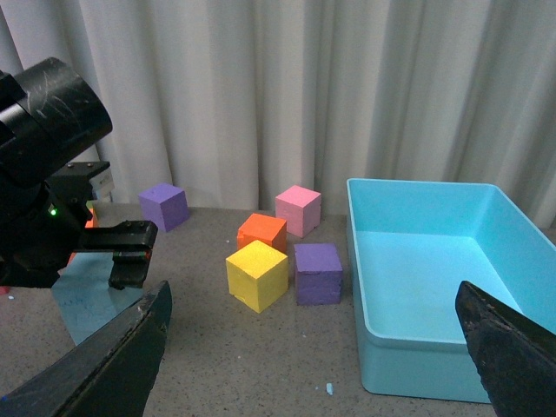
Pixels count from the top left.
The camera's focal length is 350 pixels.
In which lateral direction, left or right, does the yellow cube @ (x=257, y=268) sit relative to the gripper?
Left.
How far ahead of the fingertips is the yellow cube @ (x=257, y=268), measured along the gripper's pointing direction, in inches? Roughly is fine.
11 inches.
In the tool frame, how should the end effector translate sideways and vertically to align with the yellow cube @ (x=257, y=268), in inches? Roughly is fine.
Left by 1 inch / down by 8 inches.
